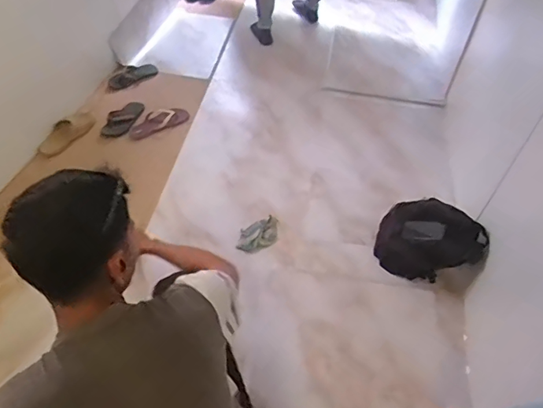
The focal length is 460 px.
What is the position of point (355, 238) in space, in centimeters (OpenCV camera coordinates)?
(33.5, 13.5, 182.0)

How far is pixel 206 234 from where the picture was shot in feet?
6.37

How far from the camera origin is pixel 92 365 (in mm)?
774

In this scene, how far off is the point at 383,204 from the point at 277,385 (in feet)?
3.04

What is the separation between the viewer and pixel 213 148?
80.42 inches

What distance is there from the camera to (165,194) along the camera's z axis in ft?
6.29

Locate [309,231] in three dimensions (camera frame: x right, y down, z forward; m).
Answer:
(0.160, 0.115, 1.922)

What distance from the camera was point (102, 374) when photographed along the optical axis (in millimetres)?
784

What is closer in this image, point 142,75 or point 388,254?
point 388,254

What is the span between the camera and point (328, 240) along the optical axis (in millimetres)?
1889

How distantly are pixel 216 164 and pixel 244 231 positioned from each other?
322 mm

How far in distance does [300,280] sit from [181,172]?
66.7 cm

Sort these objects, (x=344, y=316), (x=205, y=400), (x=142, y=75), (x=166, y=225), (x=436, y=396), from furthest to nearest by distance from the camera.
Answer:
(x=142, y=75), (x=166, y=225), (x=344, y=316), (x=436, y=396), (x=205, y=400)

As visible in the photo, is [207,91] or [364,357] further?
[207,91]

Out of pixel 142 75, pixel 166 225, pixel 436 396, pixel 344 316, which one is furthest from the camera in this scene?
pixel 142 75

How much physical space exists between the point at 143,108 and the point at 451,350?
1.74m

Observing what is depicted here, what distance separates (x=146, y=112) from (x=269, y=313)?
1.25m

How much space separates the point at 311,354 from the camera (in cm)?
153.8

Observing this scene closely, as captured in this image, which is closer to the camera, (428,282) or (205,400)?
(205,400)

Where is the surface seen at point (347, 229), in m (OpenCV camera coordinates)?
(0.305, 0.101, 1.832)

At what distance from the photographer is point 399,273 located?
174.3 centimetres

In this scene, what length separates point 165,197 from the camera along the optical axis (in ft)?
6.30

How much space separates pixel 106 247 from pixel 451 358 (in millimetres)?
1253
